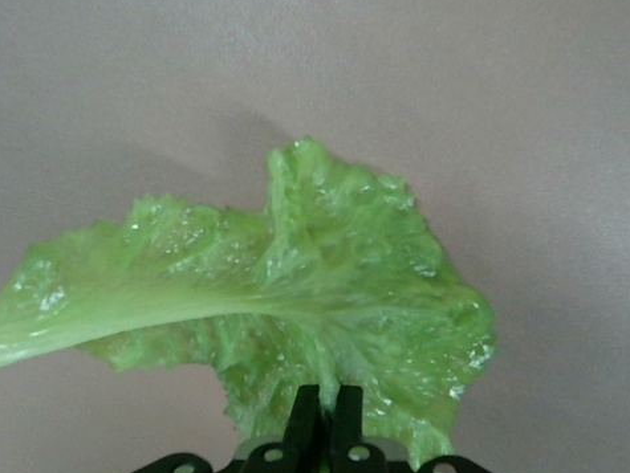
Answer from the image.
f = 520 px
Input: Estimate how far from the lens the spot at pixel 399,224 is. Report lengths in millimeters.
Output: The depth is 173 mm.
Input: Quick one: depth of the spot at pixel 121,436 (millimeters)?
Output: Maybe 234 mm.
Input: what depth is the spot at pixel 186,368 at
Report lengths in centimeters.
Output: Around 22.3 cm.
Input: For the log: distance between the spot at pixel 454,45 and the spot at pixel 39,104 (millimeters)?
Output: I'd say 158 mm.
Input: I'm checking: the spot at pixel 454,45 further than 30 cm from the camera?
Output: no
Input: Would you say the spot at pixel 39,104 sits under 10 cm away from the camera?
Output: no
